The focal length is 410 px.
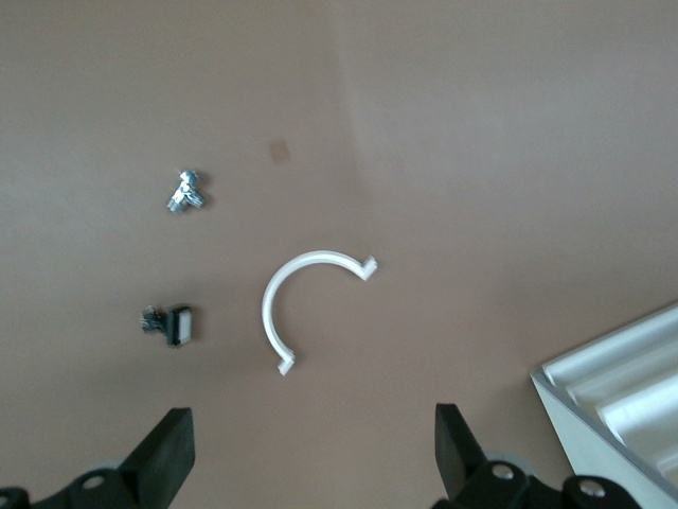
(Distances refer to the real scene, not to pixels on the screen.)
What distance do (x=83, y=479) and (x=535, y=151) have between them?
58.6 cm

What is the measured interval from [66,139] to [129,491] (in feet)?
1.89

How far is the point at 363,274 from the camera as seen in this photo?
551mm

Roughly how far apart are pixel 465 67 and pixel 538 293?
0.32 meters

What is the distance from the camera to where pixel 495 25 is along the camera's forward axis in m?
0.53

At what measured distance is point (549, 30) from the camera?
0.53 m

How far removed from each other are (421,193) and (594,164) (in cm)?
23.9

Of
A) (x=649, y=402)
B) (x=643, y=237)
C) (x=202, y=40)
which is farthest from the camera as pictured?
(x=643, y=237)

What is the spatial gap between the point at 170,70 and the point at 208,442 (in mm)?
516

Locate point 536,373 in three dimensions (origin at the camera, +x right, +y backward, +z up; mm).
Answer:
(277, -582, -163)

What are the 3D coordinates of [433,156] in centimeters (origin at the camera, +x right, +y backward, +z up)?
(12.2, -54.7, 13.7)

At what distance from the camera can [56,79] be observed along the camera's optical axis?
527mm

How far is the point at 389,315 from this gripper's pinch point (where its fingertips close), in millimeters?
416

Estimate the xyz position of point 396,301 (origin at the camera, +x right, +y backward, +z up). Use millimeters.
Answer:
(76, -571, -59)

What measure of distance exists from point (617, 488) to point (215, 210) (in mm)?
527

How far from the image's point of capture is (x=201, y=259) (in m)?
0.56

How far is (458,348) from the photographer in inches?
22.88

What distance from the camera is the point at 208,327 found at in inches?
22.53

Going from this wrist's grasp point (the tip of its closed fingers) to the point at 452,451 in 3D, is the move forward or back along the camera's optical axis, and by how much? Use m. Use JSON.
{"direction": "back", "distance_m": 0.042}

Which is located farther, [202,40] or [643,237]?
[643,237]

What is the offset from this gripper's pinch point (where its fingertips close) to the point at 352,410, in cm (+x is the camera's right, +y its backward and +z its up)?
(2.5, -42.7, -15.7)

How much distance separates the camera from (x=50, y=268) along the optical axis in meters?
0.56

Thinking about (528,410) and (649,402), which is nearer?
(649,402)

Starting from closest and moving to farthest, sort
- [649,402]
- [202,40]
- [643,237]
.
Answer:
[649,402] < [202,40] < [643,237]

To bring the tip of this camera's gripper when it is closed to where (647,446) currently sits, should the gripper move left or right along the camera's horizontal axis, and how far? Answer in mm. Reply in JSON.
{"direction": "right", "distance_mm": 318}

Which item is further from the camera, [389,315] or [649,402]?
[389,315]

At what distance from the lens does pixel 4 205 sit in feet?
1.79
